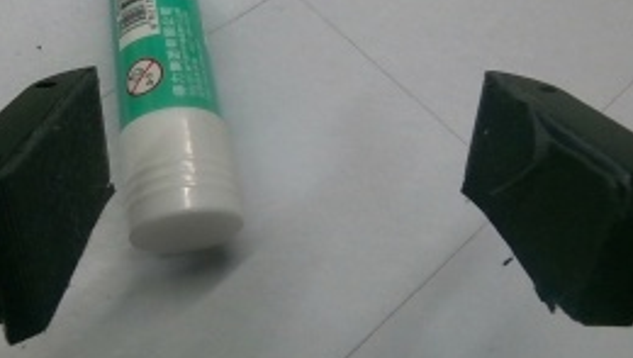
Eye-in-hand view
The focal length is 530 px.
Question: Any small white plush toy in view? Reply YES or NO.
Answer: NO

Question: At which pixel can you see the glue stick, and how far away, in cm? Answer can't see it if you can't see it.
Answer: (166,69), 12 cm

